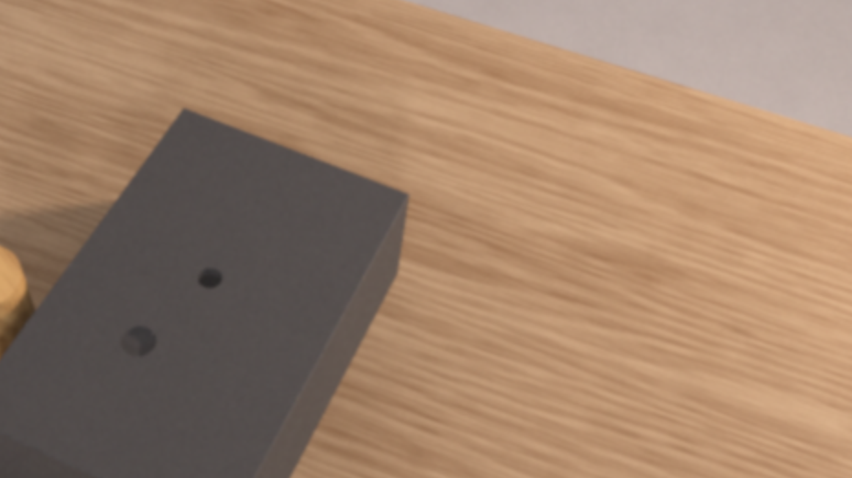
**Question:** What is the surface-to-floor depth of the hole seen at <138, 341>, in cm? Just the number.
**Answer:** 0.3

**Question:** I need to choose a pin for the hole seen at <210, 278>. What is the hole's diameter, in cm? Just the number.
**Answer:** 1.0

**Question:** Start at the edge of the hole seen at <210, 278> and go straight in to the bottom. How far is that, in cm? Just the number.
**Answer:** 0.6

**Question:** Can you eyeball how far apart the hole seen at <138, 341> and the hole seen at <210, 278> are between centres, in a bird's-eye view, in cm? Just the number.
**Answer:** 4.2

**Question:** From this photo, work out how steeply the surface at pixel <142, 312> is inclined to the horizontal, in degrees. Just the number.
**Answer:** 0

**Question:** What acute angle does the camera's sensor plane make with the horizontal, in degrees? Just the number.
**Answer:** 37

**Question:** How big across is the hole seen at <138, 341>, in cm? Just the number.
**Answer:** 1.4

